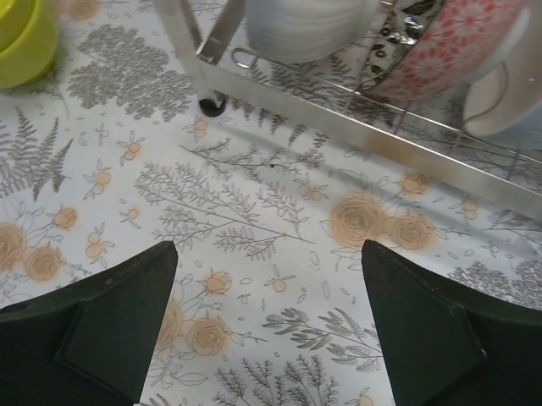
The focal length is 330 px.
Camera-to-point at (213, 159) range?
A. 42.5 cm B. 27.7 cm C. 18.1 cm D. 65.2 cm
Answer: B.
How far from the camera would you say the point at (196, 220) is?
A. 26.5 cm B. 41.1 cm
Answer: A.
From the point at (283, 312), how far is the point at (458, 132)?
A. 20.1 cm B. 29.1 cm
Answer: A.
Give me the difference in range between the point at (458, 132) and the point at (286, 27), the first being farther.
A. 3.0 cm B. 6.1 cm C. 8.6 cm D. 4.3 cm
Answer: C.
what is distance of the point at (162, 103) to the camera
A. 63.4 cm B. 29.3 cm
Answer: B.
